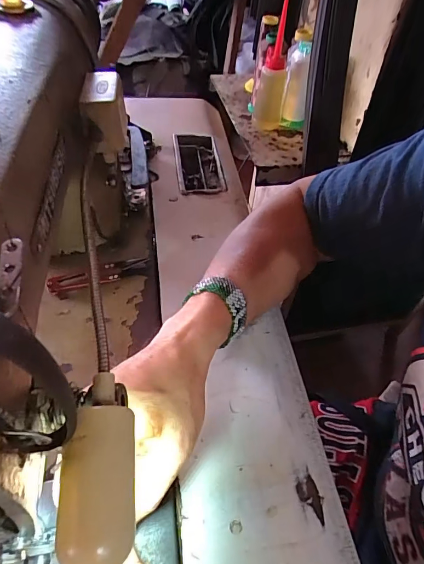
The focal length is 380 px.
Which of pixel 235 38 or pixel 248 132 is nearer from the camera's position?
pixel 248 132

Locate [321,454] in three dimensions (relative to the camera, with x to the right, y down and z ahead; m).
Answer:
(0.089, 0.141, 0.308)

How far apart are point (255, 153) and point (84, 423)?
1.892 feet

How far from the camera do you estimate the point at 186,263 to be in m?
0.414

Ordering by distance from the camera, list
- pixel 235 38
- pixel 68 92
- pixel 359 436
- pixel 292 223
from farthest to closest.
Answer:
pixel 235 38 > pixel 359 436 > pixel 292 223 > pixel 68 92

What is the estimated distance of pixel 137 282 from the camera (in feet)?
1.285

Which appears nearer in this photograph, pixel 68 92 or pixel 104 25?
pixel 68 92

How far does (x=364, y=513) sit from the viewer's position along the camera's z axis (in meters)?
0.419

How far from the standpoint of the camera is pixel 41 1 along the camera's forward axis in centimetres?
30.7

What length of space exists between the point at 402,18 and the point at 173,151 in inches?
13.49

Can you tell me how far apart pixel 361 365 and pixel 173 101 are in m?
1.080

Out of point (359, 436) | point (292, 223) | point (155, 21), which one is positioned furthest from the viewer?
point (155, 21)

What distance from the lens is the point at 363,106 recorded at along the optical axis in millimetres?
607

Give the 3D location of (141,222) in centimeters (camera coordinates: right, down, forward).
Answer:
(-8.3, -7.0, 45.3)

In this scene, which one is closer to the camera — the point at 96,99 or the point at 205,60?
the point at 96,99

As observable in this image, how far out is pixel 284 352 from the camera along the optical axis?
14.43 inches

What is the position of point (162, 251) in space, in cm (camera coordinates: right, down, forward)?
(-5.4, -3.3, 41.5)

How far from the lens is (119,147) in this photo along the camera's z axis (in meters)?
0.309

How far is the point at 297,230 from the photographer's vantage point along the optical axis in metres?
0.353

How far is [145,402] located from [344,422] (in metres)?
0.343

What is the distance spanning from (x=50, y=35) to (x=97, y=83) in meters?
0.042

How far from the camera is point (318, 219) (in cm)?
35.7

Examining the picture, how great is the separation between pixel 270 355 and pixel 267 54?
521mm
